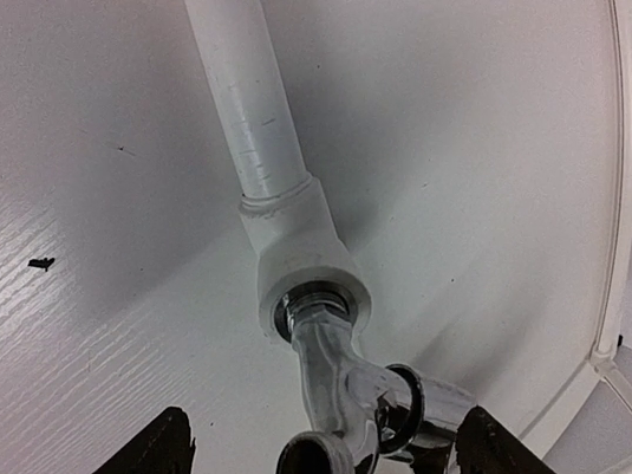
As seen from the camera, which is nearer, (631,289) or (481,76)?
(481,76)

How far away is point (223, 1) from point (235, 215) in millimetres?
85

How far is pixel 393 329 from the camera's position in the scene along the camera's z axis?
0.782 ft

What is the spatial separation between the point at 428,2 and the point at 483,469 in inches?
8.16

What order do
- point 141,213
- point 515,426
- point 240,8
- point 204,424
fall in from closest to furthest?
1. point 240,8
2. point 141,213
3. point 204,424
4. point 515,426

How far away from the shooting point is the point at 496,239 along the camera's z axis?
26.9 cm

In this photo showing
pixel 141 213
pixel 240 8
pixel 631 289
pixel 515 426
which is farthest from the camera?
pixel 631 289

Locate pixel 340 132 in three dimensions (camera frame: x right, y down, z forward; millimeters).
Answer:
(11, -48, 180)

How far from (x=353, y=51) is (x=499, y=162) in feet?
0.440

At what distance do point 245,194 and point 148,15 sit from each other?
7.9cm

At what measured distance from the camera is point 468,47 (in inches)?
8.06

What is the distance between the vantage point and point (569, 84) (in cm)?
27.4

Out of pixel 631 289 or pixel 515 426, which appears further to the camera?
pixel 631 289

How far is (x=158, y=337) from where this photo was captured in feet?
0.535

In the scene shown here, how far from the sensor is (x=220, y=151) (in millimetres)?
154

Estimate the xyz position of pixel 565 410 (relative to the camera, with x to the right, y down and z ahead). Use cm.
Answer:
(41.1, 29.3, 53.9)

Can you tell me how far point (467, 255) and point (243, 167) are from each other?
17.3 cm

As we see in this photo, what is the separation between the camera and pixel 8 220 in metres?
0.119

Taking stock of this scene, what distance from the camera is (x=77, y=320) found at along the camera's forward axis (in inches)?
5.61

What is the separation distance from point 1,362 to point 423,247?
0.225m

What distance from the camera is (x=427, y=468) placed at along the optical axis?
0.110 m

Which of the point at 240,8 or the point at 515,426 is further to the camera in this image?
the point at 515,426

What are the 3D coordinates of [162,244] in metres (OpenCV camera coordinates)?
(-0.061, 0.003, 0.153)
